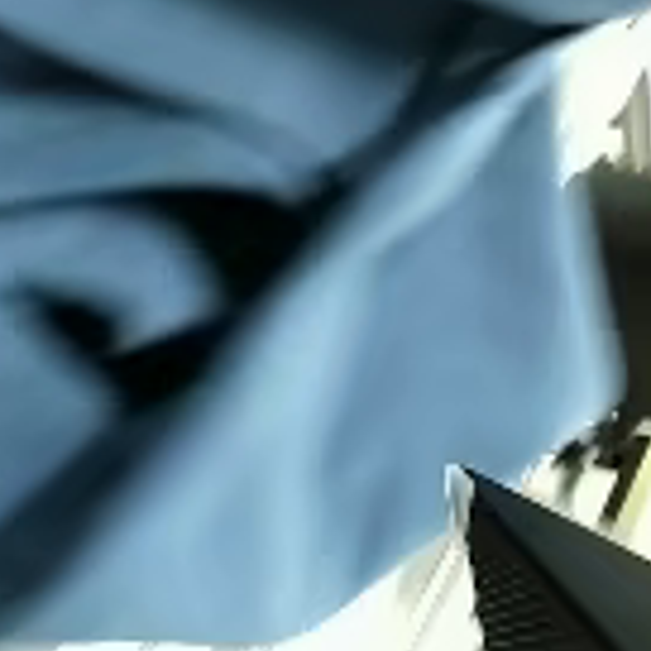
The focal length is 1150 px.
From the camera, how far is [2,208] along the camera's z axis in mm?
289

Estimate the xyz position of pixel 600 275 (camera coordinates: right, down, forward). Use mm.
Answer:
(136, -25, 588)

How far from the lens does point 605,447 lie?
0.81 m

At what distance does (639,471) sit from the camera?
32.65 inches

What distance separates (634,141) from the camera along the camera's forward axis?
73.6 centimetres

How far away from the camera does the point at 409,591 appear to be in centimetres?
54.8

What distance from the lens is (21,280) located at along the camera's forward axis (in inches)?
11.54

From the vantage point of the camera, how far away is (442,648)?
23.76 inches

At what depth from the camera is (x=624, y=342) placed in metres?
0.60

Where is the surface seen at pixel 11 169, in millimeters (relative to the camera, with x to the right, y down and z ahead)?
(-80, -40, 290)

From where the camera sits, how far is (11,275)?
29.1cm

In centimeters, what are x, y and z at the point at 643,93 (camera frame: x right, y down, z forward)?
(19.5, -14.3, 73.3)
